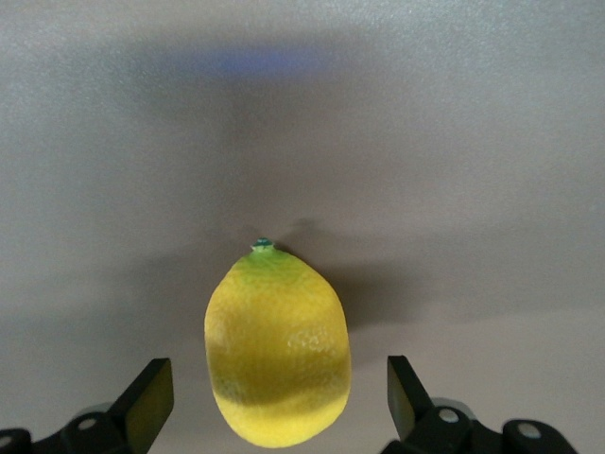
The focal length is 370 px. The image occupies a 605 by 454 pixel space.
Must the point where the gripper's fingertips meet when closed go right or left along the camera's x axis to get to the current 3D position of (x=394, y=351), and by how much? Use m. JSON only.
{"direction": "right", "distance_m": 0.059}

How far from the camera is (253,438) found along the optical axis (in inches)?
5.92

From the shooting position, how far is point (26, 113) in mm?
153

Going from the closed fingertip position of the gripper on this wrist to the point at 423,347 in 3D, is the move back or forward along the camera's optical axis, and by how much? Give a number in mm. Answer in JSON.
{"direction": "forward", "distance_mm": 31}

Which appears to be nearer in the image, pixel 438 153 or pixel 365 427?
pixel 438 153

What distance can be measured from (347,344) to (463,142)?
0.096m

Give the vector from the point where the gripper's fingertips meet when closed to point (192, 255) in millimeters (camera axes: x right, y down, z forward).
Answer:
(-44, -46, 15)

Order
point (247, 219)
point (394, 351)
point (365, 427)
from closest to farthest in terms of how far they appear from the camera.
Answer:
point (247, 219), point (394, 351), point (365, 427)

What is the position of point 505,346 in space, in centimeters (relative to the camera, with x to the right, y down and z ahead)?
(10.5, 6.2, 19.1)

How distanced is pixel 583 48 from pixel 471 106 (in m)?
0.040

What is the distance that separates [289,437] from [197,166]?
0.390ft

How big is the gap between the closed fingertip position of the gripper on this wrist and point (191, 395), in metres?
0.097

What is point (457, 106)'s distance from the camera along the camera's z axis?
0.139m

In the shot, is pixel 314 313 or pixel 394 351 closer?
pixel 314 313

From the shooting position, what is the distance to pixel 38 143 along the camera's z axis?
0.159 m

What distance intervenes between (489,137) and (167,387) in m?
0.162

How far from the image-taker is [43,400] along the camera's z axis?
9.44 inches

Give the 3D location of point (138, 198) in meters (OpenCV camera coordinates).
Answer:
(-0.076, -0.014, 0.167)

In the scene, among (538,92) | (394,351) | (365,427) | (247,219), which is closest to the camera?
(538,92)

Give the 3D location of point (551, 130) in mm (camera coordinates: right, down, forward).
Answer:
(96, -38, 141)

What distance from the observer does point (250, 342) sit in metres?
0.137

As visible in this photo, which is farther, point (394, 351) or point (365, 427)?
point (365, 427)

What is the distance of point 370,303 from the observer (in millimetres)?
184

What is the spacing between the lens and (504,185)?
152mm

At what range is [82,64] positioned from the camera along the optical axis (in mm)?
143

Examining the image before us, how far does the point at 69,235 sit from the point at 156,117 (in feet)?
0.262

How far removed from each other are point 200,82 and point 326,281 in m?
0.098
